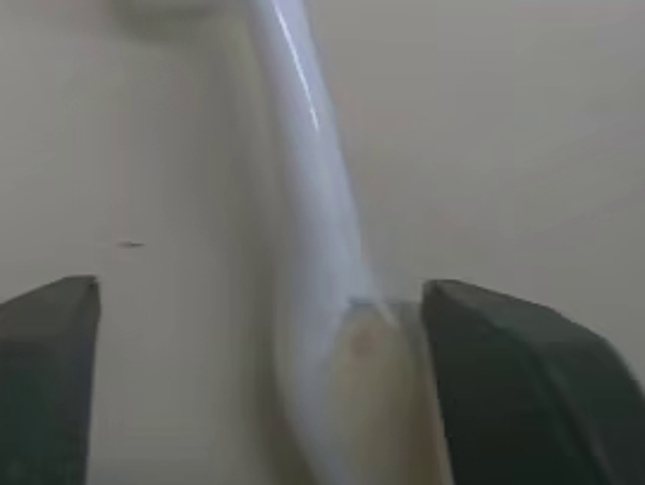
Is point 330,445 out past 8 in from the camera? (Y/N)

N

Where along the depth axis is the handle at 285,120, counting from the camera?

0.108 m

